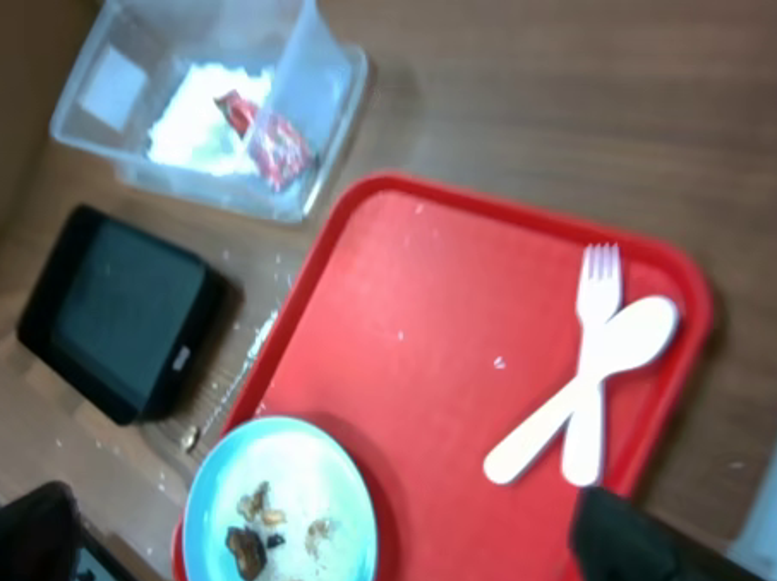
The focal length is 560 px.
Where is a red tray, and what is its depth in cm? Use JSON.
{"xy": [419, 352], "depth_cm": 43.8}
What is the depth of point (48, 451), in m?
0.643
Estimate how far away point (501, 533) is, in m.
0.372
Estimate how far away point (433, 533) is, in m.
0.395
